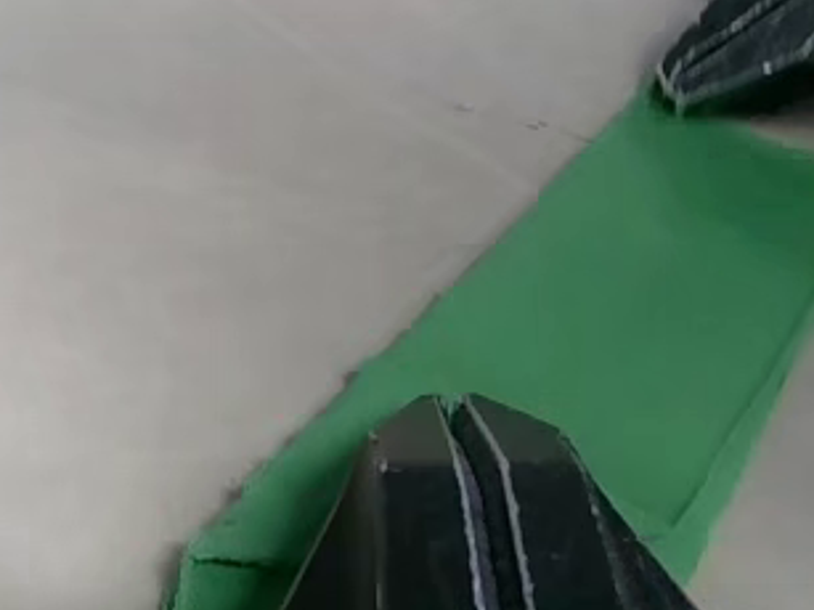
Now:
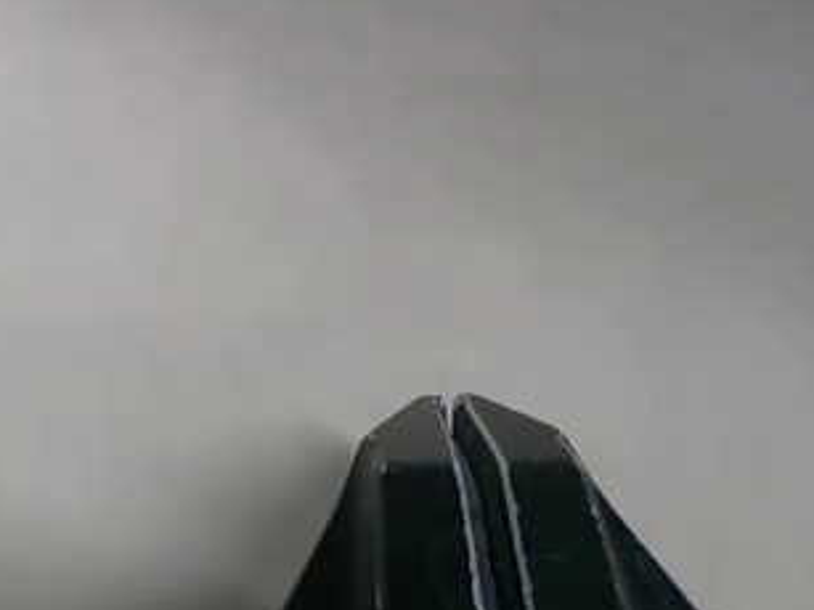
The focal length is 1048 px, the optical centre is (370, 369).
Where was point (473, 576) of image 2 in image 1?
on the gripper
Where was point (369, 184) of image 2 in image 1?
[200, 353]
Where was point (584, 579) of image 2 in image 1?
on the gripper
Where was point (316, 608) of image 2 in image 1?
on the gripper
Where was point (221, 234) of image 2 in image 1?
out of view
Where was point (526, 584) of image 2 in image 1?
on the gripper
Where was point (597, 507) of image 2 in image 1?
on the gripper
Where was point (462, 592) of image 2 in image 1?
on the gripper
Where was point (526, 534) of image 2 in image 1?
on the gripper
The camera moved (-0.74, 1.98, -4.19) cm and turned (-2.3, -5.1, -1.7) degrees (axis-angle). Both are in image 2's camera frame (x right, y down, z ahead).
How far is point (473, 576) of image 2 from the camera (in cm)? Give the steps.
In image 1: it moves with the camera, so can't triangulate
Depth ≈ 6.7 cm
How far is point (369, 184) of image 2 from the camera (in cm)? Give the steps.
In image 1: (200, 353)
Lens distortion: small
Corrected for the turn = (200, 353) rotated by (2.3, 5.1, 1.7) degrees = (296, 308)
Disparity in y = 308 − 184 = 124 px
Pixels from centre = 308 − 369 = -61 px
Depth = (focal length × move down − pixels from centre × move ahead) ÷ disparity = (1048 × 1.98 − (-61) × (-4.19)) ÷ 124 = (2075.04 − 255.59) ÷ 124 = 1819.45 ÷ 124 = 14.7 cm
